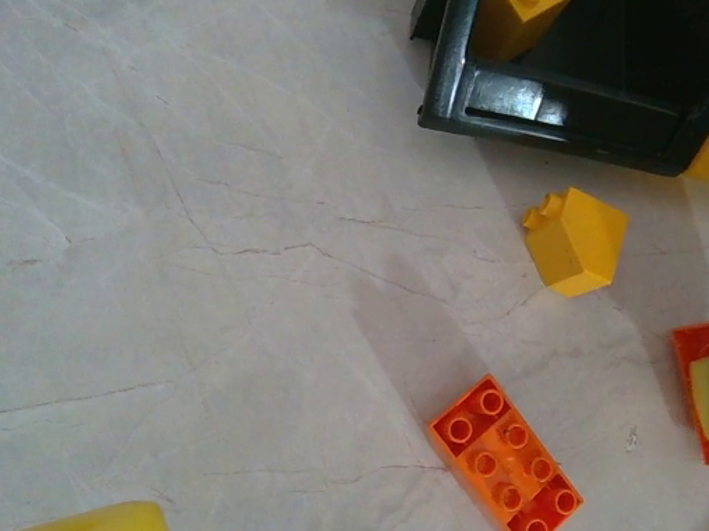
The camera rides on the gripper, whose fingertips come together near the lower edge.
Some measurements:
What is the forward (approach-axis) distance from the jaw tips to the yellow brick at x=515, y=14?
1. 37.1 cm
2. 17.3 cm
2
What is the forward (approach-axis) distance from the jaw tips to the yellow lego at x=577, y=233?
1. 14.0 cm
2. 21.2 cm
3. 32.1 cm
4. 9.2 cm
1
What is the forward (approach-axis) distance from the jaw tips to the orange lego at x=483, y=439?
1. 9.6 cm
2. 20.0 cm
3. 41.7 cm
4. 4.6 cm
1
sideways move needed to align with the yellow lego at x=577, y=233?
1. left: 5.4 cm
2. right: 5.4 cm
2
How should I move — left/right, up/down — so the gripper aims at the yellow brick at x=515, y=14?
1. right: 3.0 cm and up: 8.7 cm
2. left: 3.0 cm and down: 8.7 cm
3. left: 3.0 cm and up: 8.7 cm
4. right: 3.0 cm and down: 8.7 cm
1
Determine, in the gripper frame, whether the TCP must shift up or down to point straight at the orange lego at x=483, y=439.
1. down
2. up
1
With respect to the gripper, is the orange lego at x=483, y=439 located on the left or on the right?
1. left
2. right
2
